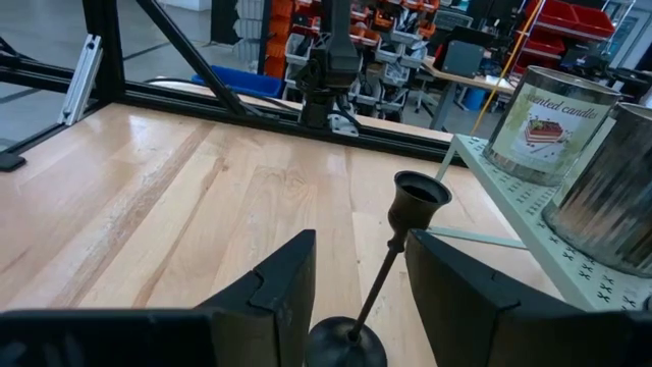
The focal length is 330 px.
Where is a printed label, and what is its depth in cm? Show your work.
Pixel: (551, 121)
Edges: (531, 168), (565, 96)
Size in pixels = √((565 - 531)² + (168 - 96)²) = 80 px
Actual size ≈ 6.3 cm
Distance = focal length × actual size / size in pixels = 330 × 6.3 / 80 = 26.0 cm
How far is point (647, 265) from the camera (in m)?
0.196
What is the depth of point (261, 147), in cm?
54.3
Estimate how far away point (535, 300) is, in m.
0.060
